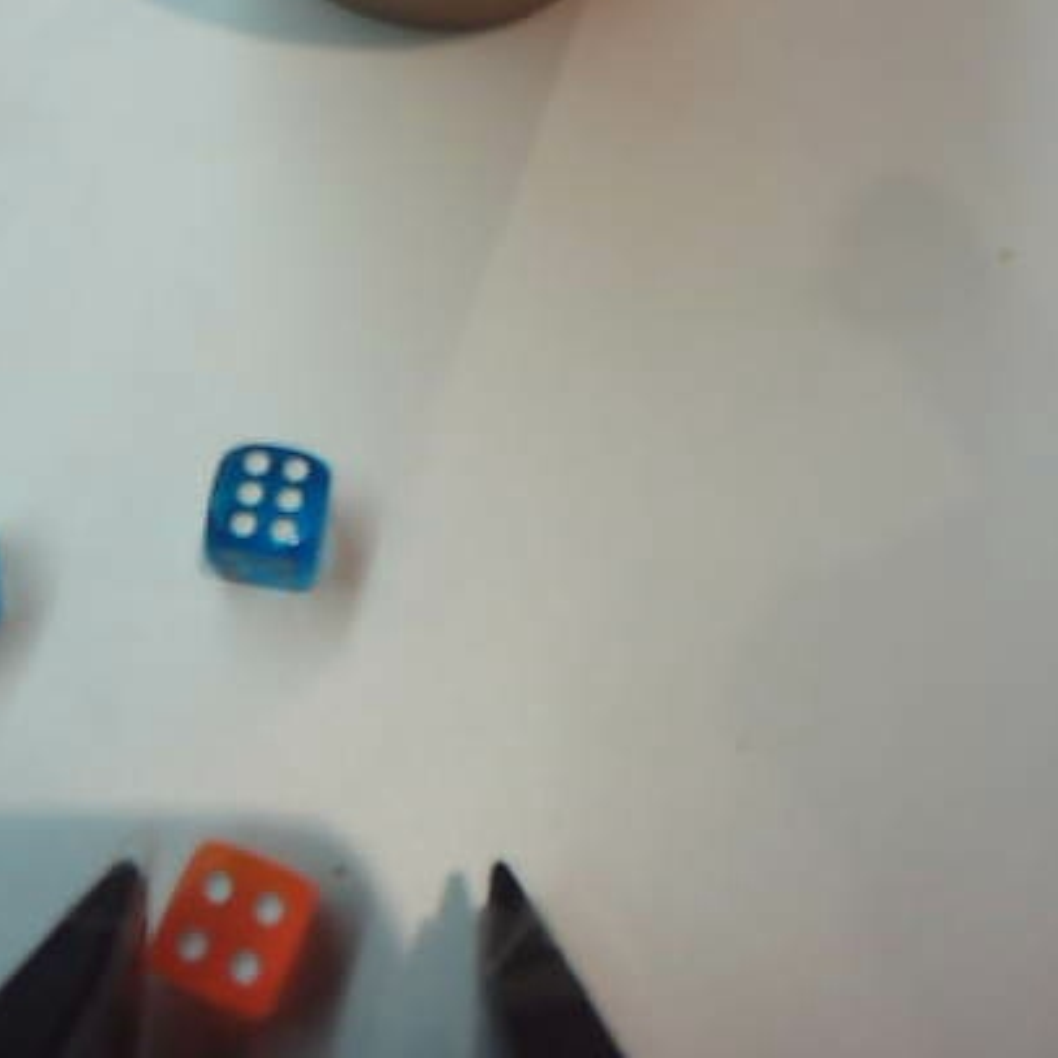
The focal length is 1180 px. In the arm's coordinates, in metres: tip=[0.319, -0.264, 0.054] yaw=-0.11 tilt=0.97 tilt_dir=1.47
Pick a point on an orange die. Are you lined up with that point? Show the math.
Orange die: pixel (237, 931)
Going straight down, the gripper lands at: (318, 920)
Gap right in the image ≈ -0.007 m
Gap up in the image ≈ -0.001 m
Image right, in the arm's axes = (cos(yaw), sin(yaw)) = (cos(-0.11), sin(-0.11)) = (0.994, -0.110)
Image up, in the arm's axes = (-sin(yaw), cos(yaw)) = (0.110, 0.994)
Move = gap right * image right + gap up * image up = -0.007 * (0.994, -0.110) + (-0.001) * (0.110, 0.994) = (-0.007, 0.000) m
Target = tip + move = (0.319, -0.264) + (-0.007, 0.000) = (0.312, -0.264) m
Distance to move = sqrt((-0.007)^2 + 0.000^2) = 0.007 m
Lined up (within 0.02 m)? 0.007 < 0.02, so yes
